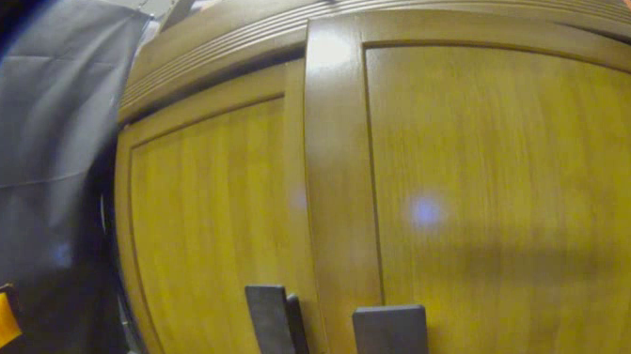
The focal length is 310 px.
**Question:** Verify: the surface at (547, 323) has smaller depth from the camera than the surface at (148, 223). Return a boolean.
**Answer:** true

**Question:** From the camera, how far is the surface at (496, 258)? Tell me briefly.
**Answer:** That's 5.0 inches.

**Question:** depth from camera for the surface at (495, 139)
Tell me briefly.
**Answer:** Approximately 5.2 inches.

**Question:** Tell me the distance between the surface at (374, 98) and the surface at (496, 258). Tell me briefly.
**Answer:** About 4.5 inches.

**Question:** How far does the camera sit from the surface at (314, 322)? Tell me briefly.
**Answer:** Depth: 7.3 inches.

